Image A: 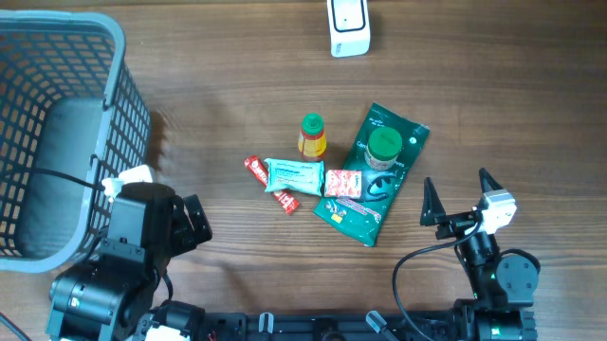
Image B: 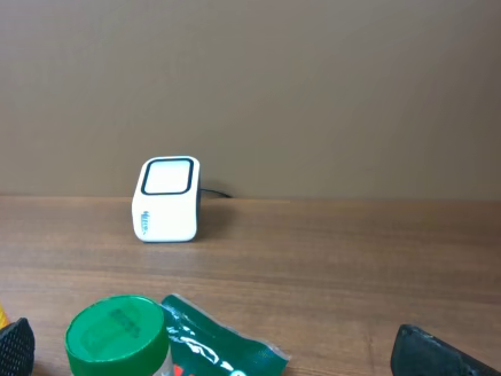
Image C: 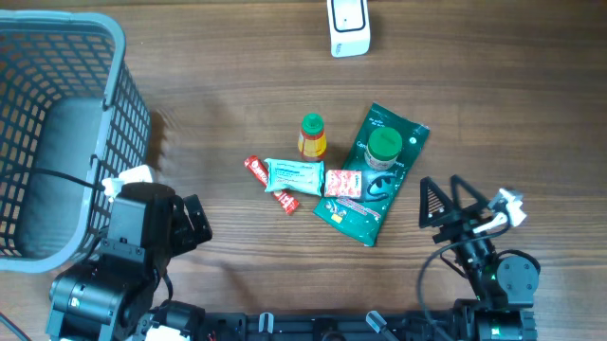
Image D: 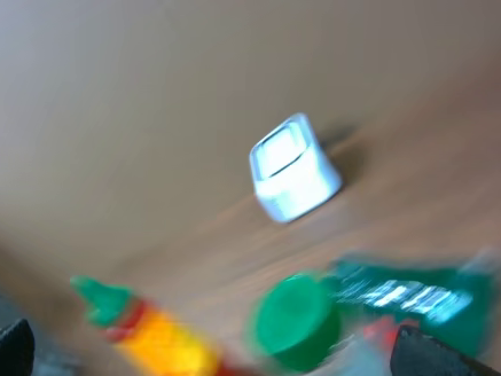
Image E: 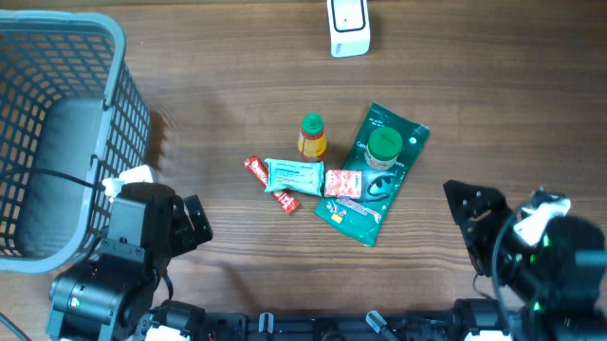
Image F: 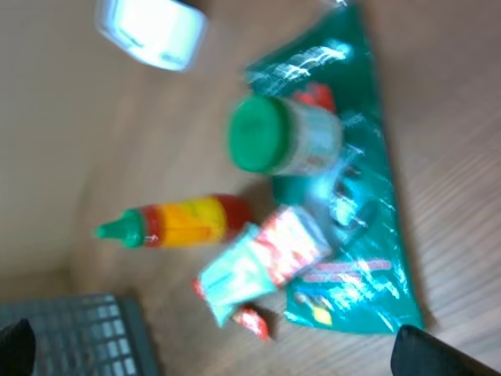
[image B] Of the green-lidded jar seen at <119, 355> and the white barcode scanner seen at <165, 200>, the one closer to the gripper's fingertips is the green-lidded jar.
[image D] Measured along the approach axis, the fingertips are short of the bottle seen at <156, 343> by 165 mm.
